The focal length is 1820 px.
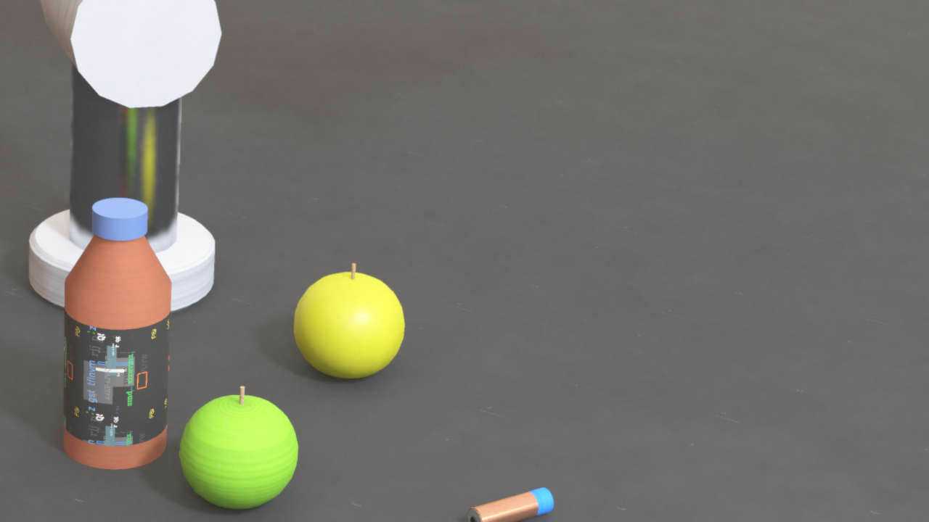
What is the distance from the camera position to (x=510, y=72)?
5.879 ft

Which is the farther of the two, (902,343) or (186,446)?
(902,343)

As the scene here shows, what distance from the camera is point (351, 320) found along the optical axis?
1.126 metres

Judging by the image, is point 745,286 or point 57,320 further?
point 745,286

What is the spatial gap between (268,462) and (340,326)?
16.2cm

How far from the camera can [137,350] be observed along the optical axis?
1009mm

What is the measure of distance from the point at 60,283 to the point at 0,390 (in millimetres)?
118

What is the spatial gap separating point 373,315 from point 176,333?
15.0 cm

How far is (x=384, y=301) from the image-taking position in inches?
44.88

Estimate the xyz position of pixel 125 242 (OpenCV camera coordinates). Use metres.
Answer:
(-0.185, -0.010, 0.998)

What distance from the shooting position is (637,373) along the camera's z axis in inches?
47.61

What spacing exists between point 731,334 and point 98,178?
0.448 meters

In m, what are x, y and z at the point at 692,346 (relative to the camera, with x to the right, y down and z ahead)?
(0.157, 0.059, 1.256)

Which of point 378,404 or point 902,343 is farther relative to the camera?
point 902,343

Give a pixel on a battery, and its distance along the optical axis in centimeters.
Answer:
(514, 507), 101.4 centimeters

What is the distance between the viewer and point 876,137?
5.621 ft

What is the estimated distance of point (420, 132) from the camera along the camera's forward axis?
1606mm

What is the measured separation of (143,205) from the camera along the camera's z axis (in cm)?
100.9
